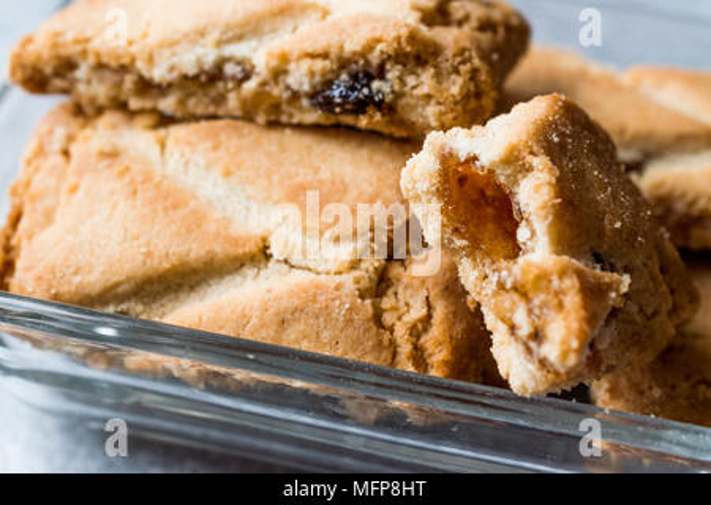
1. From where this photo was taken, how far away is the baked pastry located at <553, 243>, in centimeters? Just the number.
20.1
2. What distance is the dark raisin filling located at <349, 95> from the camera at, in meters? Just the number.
0.232
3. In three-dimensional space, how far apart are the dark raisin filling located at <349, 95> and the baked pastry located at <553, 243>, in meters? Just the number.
0.051
